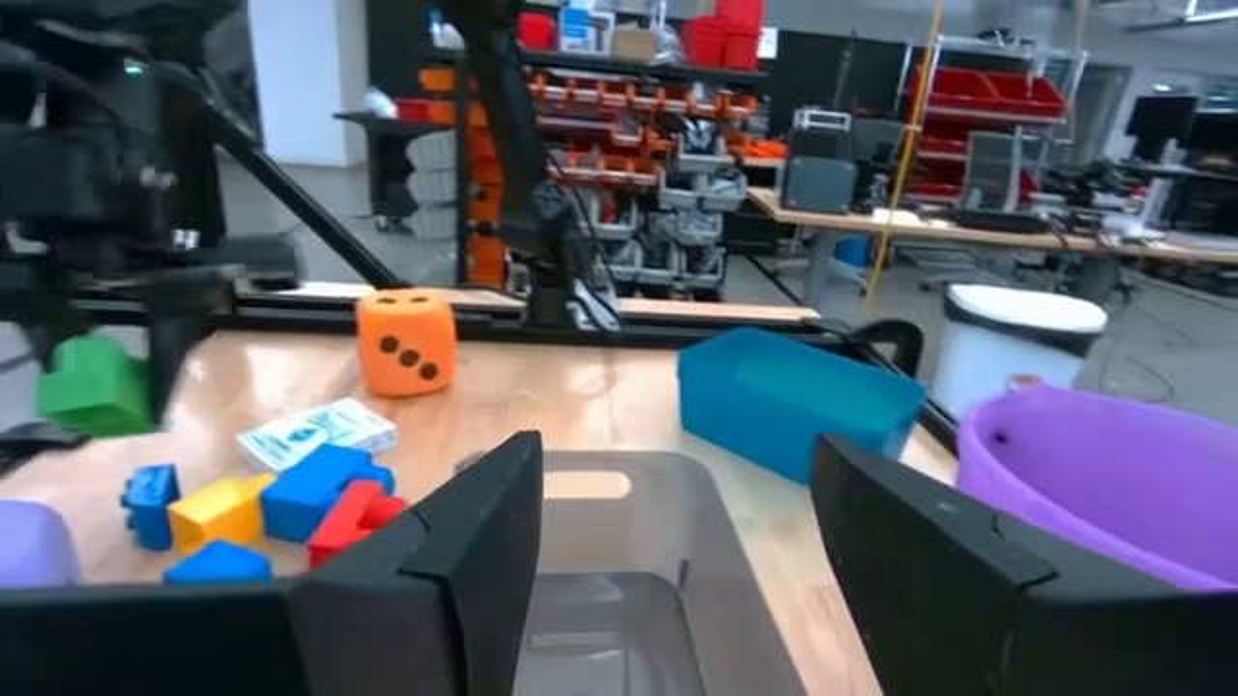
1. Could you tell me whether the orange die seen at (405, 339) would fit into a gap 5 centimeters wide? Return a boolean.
false
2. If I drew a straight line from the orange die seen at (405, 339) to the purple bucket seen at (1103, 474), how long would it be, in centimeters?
around 50.7 centimeters
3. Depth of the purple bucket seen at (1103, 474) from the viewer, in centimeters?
around 34.8 centimeters
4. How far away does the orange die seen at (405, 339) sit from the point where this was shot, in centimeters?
around 54.3 centimeters
